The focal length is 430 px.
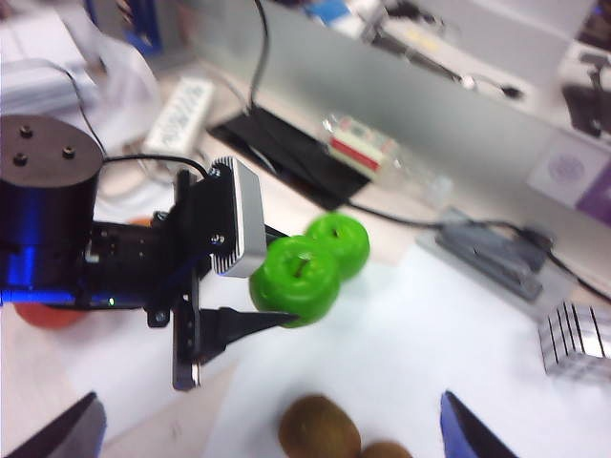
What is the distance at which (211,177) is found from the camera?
260mm

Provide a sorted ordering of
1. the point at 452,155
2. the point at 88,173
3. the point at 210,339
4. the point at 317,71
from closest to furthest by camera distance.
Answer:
the point at 88,173 → the point at 210,339 → the point at 452,155 → the point at 317,71

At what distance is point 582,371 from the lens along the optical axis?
0.444 meters

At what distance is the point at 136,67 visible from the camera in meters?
0.666

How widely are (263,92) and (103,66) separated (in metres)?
0.267

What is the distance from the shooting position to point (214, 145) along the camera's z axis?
675 millimetres

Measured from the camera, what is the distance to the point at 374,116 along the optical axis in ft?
2.113

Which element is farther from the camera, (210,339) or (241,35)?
(241,35)

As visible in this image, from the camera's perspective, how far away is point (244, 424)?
40.7 centimetres

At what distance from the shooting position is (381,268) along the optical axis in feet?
1.769

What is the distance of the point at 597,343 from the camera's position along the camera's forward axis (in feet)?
1.394

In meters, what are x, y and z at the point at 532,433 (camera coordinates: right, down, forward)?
(0.213, 0.199, 0.420)

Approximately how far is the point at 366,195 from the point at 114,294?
415 mm

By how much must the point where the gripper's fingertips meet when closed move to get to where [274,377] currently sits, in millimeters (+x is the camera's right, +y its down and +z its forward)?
(-28, 114, 342)

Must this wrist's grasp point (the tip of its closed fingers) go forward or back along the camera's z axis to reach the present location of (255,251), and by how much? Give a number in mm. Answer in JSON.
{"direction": "forward", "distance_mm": 146}

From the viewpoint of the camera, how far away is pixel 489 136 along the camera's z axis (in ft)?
1.766

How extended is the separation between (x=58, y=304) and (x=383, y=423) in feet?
0.990

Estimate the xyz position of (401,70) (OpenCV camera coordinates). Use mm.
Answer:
(118, -206, 571)

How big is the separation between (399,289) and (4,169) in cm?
41.5

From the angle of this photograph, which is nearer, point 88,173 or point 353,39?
point 88,173

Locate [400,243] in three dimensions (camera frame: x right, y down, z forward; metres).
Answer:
(0.117, 0.021, 0.569)

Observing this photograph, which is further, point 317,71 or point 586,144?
point 317,71

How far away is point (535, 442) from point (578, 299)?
0.197m

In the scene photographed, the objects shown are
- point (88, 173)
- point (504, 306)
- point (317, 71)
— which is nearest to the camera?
point (88, 173)

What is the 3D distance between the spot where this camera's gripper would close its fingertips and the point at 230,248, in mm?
151

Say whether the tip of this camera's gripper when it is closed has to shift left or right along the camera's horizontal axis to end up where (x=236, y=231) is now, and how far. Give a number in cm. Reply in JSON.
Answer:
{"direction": "left", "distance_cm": 3.2}

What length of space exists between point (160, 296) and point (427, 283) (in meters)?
0.340
